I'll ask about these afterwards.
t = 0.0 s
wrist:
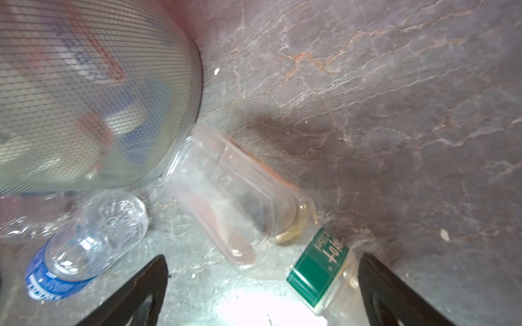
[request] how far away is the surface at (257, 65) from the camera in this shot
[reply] About 20 centimeters.
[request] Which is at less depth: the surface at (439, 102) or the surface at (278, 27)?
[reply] The surface at (439, 102).
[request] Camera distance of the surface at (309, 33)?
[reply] About 18 centimeters.
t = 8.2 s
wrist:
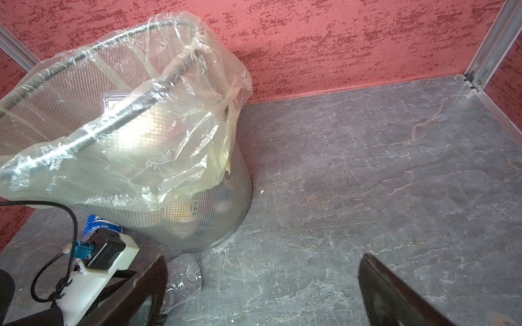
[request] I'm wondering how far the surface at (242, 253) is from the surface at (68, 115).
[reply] About 34 centimeters.
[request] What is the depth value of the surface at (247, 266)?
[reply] About 33 centimeters.
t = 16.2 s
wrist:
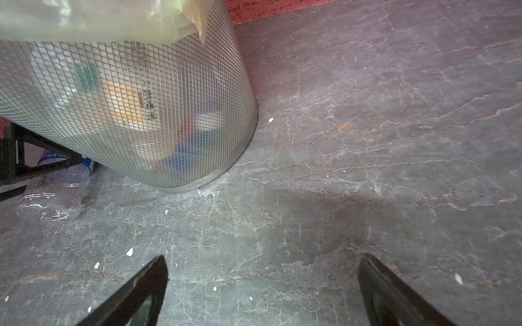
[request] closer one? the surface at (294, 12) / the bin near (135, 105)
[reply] The bin near (135, 105).
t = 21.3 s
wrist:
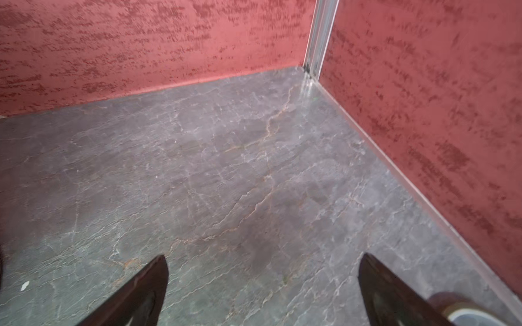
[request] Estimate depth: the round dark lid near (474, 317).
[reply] About 19 centimeters.
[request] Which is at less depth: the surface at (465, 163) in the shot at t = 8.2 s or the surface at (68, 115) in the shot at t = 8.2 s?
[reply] The surface at (68, 115) in the shot at t = 8.2 s.
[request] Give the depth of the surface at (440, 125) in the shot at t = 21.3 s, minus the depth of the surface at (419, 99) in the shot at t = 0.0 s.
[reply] 14 centimeters.
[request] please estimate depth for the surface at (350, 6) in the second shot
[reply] About 40 centimeters.
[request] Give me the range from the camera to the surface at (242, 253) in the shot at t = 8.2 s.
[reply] About 35 centimeters.
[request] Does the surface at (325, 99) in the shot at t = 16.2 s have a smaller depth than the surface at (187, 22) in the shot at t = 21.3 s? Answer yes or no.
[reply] Yes.
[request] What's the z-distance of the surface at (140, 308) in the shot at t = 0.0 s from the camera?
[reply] About 8 centimeters.
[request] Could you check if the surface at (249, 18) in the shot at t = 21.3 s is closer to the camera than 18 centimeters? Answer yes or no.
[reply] No.
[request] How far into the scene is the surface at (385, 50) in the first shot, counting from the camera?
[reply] About 15 centimeters.
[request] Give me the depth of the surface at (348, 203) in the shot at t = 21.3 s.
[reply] About 26 centimeters.
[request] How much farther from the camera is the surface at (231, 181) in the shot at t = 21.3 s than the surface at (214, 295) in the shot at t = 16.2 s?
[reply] 8 centimeters.
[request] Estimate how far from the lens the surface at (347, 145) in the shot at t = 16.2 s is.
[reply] About 23 centimeters.
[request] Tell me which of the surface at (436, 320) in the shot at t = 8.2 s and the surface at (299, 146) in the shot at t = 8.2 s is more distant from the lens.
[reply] The surface at (299, 146) in the shot at t = 8.2 s.
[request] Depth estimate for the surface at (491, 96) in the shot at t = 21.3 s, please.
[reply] About 22 centimeters.
